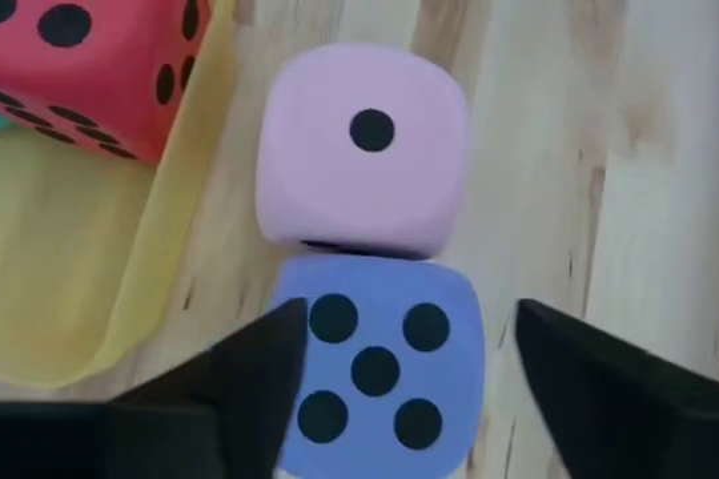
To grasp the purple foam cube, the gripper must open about 8 cm.
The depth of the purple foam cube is 16 cm.
